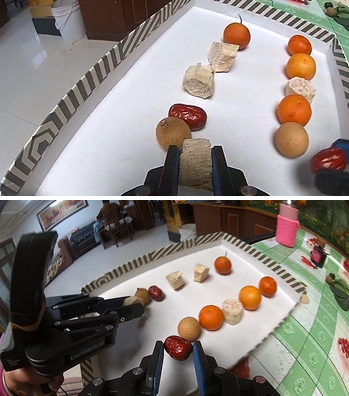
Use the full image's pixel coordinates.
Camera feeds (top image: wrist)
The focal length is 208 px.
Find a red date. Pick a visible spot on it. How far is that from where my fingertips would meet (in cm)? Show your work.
Where the fingertips would meet: pixel (193, 157), depth ≈ 13.1 cm
Red date: pixel (188, 116), depth ≈ 14.9 cm
Forward = object depth - fingertip depth = 14.9 - 13.1 = 1.8 cm
Right of the fingertips ≈ -0.4 cm
Down from the fingertips ≈ -2.6 cm
Straight-line distance = √(forward² + right² + down²) = √(1.8² + (-0.4)² + (-2.6)²) = 3.2 cm
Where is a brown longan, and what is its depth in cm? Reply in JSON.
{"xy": [173, 133], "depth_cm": 13.2}
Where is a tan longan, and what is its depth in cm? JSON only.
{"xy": [291, 140], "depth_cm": 13.5}
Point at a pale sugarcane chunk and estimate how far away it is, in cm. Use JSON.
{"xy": [195, 164], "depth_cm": 10.8}
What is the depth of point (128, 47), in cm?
17.4
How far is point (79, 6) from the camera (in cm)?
136.0
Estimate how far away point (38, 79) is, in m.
1.242
